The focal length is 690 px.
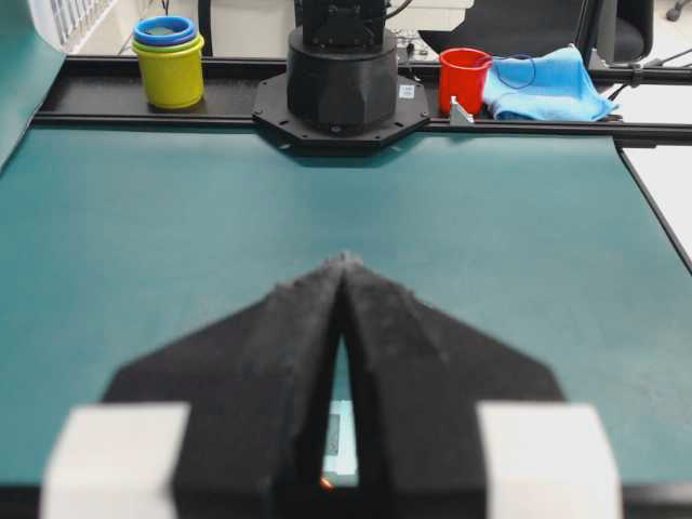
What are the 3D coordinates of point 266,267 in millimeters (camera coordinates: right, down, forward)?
(-62, 12, 638)

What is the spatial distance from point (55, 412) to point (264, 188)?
0.36 metres

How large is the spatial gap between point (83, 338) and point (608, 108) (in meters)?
0.72

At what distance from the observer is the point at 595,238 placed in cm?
69.4

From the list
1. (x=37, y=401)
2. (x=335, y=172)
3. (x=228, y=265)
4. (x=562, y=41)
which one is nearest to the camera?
(x=37, y=401)

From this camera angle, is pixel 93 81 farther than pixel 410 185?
Yes

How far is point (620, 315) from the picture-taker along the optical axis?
0.59m

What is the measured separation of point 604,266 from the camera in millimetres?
652

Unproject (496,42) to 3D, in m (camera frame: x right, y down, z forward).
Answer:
(0.375, -0.488, 1.579)

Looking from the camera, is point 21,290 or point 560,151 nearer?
point 21,290

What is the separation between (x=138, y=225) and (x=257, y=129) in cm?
25.9

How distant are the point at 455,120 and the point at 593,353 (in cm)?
41.2

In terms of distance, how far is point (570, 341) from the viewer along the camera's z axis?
1.832 feet

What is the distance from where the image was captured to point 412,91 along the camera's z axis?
0.91 metres

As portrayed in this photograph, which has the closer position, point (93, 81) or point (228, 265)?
point (228, 265)

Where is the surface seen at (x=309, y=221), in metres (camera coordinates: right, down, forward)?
(-0.025, -0.035, 0.711)

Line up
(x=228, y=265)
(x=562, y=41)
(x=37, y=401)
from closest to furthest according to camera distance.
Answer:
(x=37, y=401)
(x=228, y=265)
(x=562, y=41)

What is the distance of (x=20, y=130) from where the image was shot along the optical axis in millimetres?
836

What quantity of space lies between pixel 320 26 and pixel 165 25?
0.26m

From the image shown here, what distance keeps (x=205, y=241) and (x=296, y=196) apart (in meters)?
0.13

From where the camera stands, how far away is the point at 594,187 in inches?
30.94

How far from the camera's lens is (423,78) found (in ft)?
3.20

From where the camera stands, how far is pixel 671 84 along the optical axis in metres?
1.00
